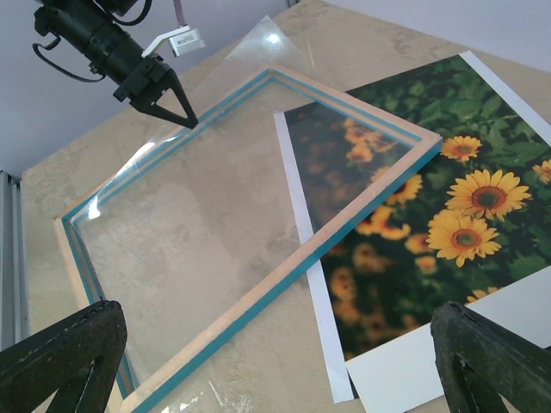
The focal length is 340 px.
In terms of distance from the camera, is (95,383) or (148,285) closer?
(95,383)

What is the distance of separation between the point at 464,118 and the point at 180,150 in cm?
40.5

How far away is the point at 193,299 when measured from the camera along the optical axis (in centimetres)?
36.8

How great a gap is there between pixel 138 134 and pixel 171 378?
0.44 meters

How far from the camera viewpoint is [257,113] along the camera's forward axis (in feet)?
1.76

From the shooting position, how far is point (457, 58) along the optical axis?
47.6 centimetres

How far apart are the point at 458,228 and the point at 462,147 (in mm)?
110

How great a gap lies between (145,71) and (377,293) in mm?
358

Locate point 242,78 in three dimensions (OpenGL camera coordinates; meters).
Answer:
(-0.061, 0.230, -0.614)

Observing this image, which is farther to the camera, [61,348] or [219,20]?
[219,20]

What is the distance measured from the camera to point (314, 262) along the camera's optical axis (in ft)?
1.15

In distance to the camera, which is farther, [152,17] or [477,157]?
[152,17]

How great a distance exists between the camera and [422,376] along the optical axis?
263 millimetres

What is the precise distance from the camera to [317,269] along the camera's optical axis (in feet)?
1.14

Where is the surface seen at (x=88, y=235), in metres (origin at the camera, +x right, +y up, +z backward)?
(-0.271, -0.044, -0.484)

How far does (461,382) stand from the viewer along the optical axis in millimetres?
81

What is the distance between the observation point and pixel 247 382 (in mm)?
301

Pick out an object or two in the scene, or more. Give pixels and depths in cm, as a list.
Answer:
- pane (250, 52): 66.8 cm
